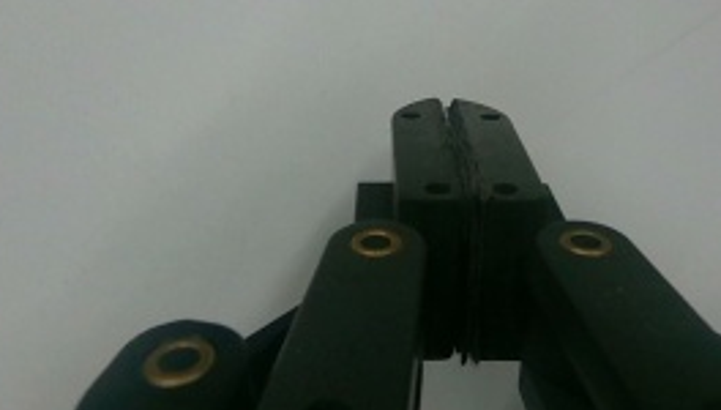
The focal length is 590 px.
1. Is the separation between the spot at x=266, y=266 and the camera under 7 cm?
no
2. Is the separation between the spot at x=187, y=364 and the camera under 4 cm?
no
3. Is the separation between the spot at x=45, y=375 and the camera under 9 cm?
no
